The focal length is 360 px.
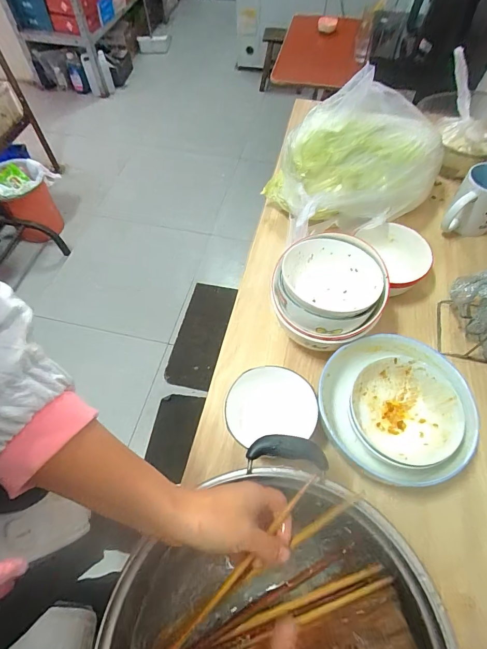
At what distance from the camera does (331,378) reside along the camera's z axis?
47.4 centimetres

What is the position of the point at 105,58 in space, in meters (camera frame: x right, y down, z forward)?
(-0.881, -1.698, 2.294)

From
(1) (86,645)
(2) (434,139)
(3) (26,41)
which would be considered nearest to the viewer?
(1) (86,645)

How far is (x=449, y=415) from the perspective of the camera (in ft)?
1.37

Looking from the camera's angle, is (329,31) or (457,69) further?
(329,31)

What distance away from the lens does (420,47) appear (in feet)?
3.43

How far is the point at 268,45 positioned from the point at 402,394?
261.4 cm

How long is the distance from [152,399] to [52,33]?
226.2cm

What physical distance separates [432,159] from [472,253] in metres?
0.18

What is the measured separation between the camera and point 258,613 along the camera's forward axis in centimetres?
32.1

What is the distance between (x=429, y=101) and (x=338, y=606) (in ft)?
3.14

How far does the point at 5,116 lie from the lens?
154.0cm

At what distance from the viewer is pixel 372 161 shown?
59.7 centimetres

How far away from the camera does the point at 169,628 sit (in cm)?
31.8

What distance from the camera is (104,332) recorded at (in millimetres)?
1381

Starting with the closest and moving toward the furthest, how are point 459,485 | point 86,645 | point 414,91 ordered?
point 86,645 → point 459,485 → point 414,91

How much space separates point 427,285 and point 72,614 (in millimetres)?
618

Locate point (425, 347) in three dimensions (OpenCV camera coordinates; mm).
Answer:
(235, 29, 463)

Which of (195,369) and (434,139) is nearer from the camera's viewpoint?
(434,139)

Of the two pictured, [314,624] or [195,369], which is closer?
[314,624]

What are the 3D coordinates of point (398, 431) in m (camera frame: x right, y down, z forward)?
(0.190, 0.131, 0.441)

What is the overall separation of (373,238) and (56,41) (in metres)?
2.46

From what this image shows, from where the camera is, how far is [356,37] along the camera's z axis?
5.489 ft
